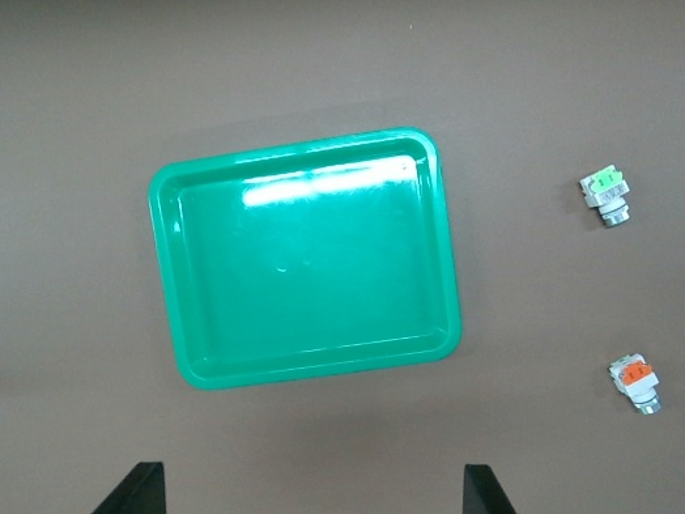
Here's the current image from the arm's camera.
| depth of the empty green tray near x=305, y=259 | 59.8 centimetres |
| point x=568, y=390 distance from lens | 58.5 centimetres |
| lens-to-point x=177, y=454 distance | 61.3 centimetres |
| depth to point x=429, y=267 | 58.9 centimetres |
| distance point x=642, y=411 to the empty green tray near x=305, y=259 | 42.8 centimetres |
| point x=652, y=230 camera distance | 57.6 centimetres |
